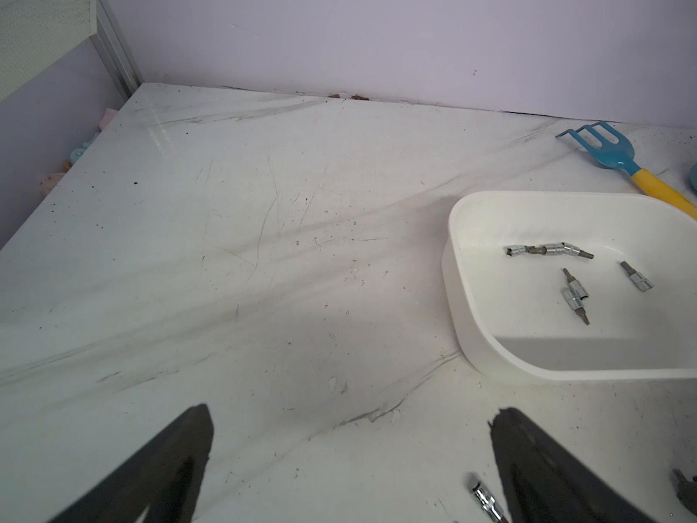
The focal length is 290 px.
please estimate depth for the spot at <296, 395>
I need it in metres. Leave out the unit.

0.241

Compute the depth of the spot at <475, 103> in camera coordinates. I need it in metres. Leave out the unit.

0.469

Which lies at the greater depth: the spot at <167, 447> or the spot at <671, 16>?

spot at <671, 16>

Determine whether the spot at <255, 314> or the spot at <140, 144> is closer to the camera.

spot at <255, 314>

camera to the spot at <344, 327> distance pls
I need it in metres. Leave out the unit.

0.272

